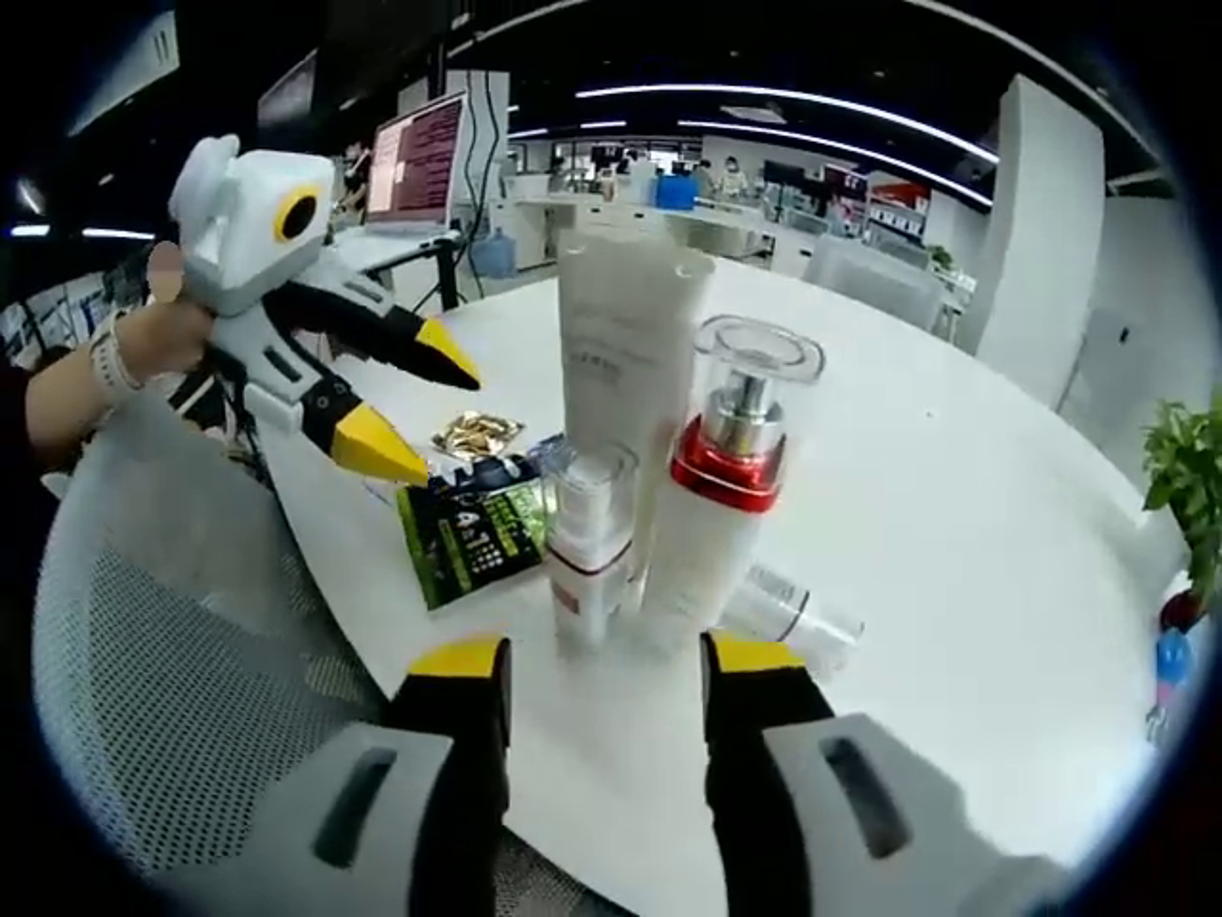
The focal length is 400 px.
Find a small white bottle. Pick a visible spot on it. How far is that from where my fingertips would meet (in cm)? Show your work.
Where the fingertips would meet: at (640, 622), depth ≈ 12.8 cm
Small white bottle: at (592, 486), depth ≈ 12.5 cm
Ahead = object depth - fingertip depth = 12.5 - 12.8 = -0.3 cm
Right of the fingertips ≈ -1.6 cm
Down from the fingertips ≈ -4.7 cm
Straight-line distance = √(ahead² + right² + down²) = √((-0.3)² + (-1.6)² + (-4.7)²) = 5.0 cm
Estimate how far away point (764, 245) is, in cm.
324.9
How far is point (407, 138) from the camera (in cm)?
46.6
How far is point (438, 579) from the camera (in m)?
0.222
